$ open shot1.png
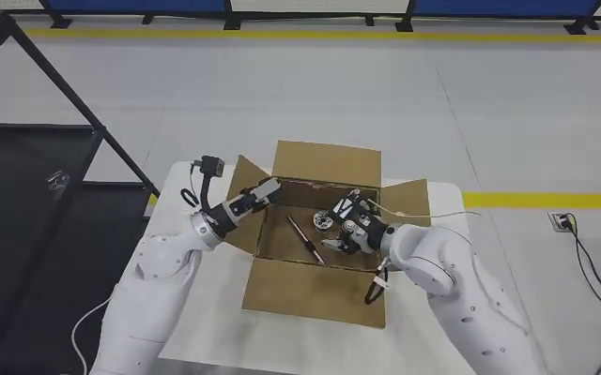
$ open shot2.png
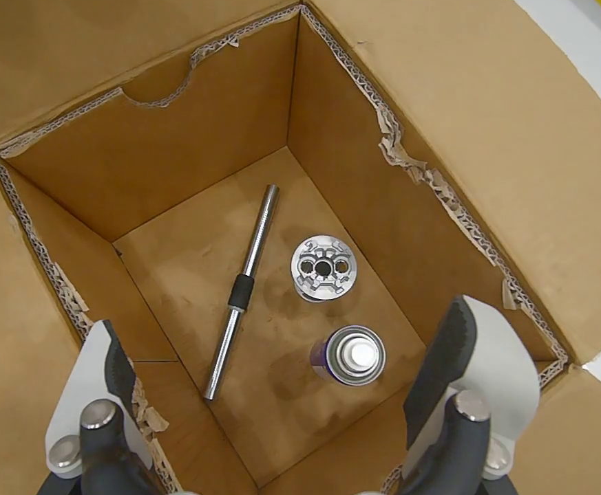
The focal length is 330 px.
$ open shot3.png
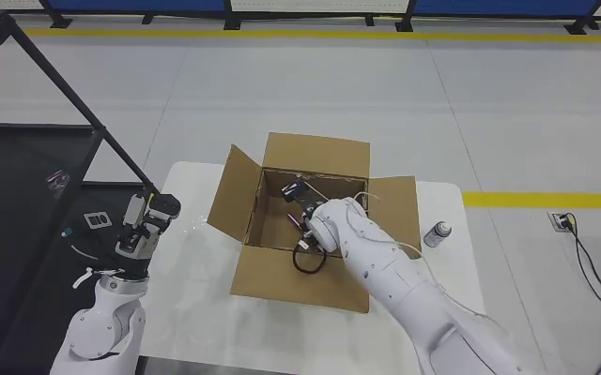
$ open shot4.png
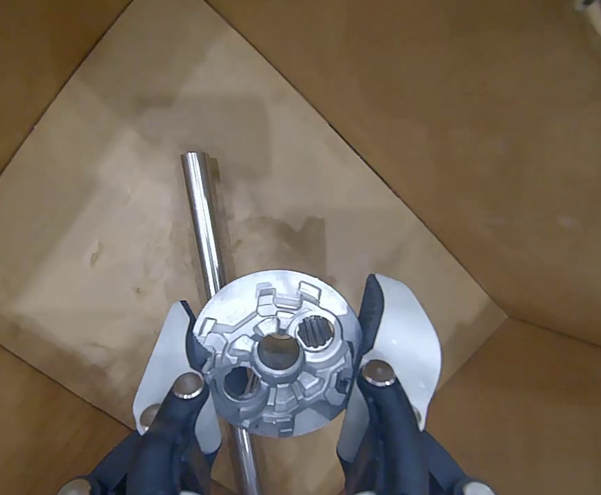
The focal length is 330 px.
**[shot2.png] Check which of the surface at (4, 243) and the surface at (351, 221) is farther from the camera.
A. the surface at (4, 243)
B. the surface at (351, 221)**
B

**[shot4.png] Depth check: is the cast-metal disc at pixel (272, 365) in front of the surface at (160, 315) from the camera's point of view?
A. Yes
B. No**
A

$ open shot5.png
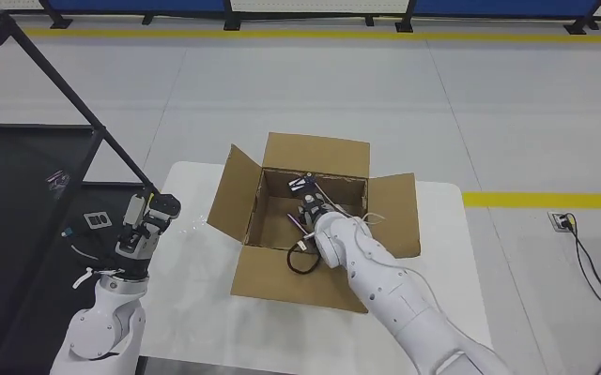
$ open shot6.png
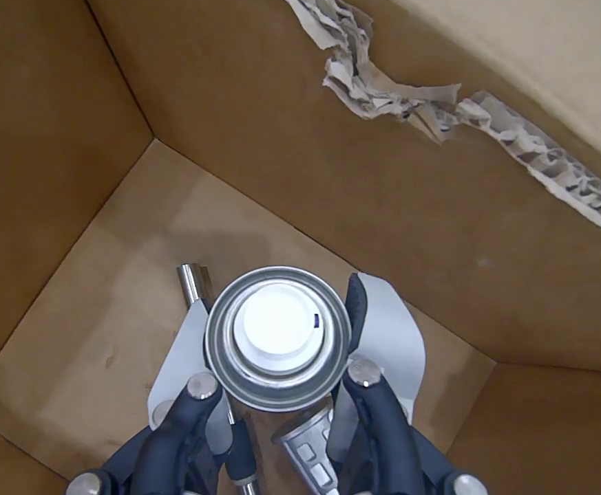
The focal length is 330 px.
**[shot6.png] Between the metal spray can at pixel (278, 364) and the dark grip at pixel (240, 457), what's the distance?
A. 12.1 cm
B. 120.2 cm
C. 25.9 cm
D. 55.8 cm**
A

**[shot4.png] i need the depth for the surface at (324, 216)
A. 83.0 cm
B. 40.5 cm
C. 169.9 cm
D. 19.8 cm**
D

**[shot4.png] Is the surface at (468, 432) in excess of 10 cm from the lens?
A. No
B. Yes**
B

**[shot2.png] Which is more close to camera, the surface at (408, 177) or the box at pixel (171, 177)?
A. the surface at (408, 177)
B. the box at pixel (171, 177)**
A

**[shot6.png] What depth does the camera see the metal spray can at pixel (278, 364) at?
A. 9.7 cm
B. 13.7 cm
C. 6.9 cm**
A

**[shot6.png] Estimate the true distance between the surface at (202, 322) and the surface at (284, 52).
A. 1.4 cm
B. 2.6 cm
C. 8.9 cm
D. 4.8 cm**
C

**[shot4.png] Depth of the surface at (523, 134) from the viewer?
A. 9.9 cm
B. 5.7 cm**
A

